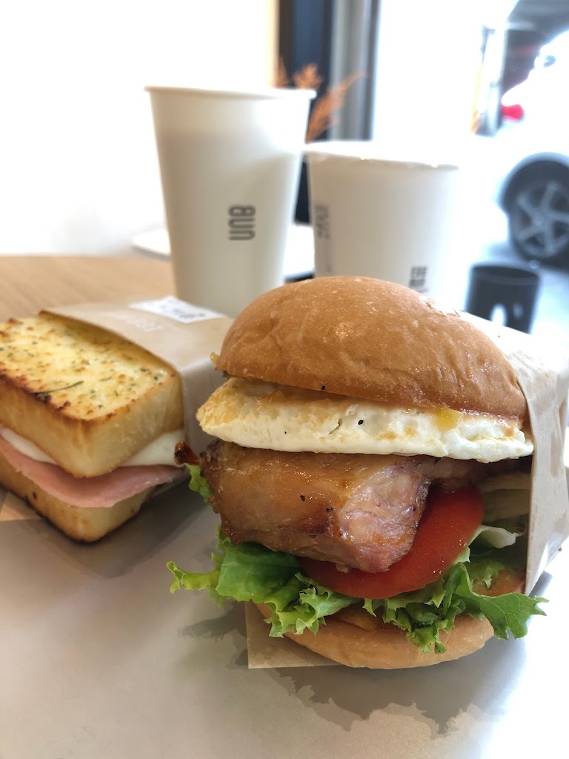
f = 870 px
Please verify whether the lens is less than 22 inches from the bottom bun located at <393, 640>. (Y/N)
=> Y
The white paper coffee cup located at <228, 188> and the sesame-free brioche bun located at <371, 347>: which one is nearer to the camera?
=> The sesame-free brioche bun
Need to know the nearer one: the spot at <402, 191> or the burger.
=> The burger
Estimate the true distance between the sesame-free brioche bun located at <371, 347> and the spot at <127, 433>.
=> Roughly 4.2 inches
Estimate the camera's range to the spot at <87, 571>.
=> Roughly 12.1 inches
